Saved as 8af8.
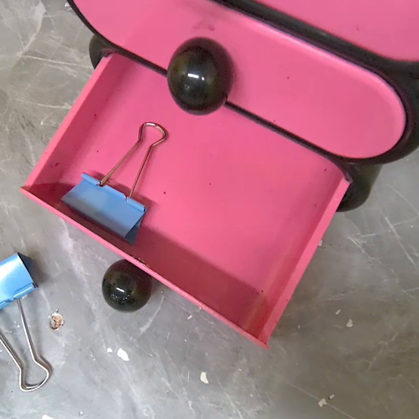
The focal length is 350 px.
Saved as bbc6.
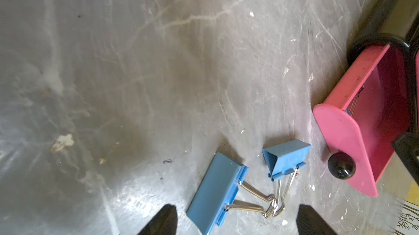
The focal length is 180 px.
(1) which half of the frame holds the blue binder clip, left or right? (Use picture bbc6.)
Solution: right
